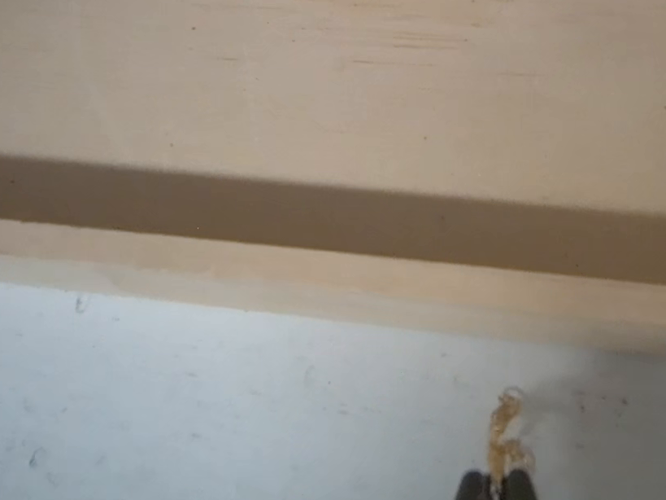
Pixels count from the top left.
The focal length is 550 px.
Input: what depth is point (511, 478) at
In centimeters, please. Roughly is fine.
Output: It's 9cm away.
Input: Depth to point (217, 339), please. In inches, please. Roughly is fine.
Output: Somewhere near 6in.
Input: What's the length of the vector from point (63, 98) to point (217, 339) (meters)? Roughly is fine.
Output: Roughly 0.09m.
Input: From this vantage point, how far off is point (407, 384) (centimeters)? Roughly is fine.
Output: Around 14cm.
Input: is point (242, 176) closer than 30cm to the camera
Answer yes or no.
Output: Yes.
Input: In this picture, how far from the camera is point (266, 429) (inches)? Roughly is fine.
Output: 6in or so.
